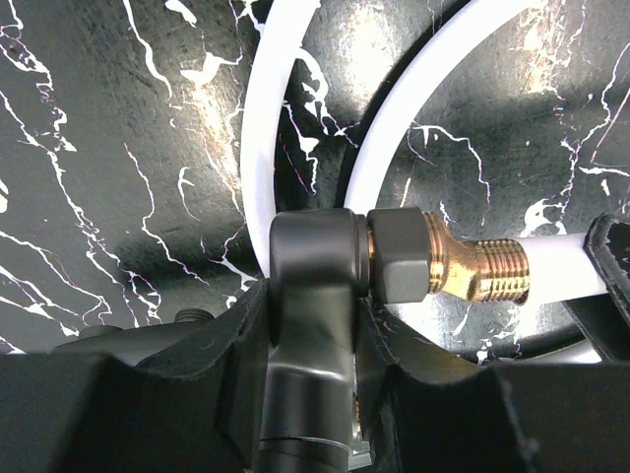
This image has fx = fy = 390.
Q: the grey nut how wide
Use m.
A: 0.015 metres
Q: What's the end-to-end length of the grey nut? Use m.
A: 0.027 metres
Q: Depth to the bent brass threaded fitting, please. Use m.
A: 0.114 metres
